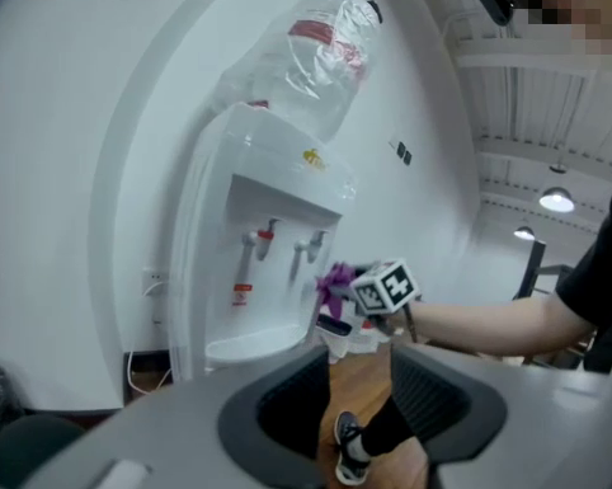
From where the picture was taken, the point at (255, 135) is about 9.5 inches away.
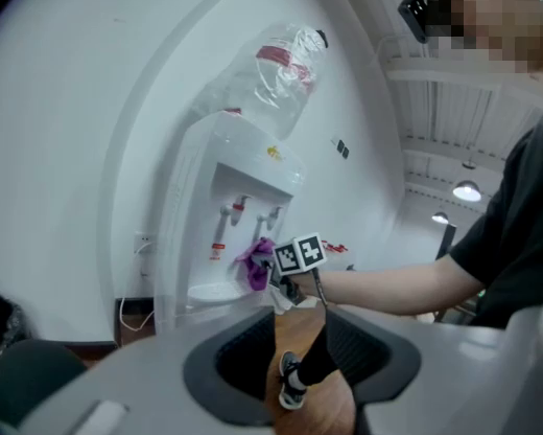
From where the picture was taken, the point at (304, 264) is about 10.6 inches away.
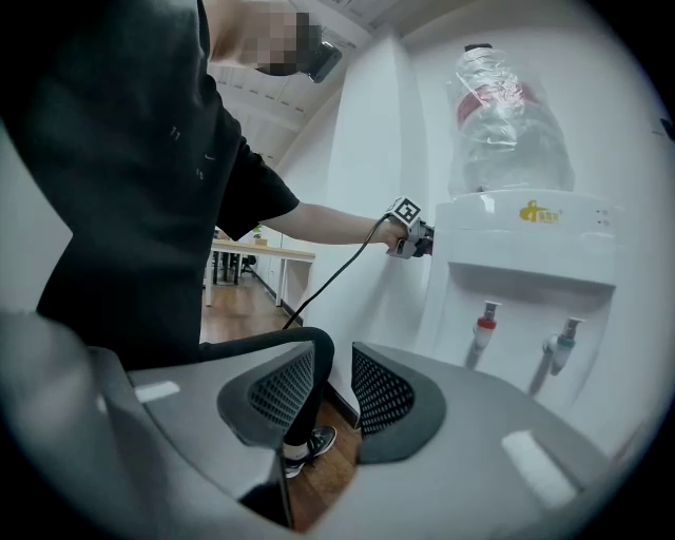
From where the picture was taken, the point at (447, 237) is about 7.8 inches away.
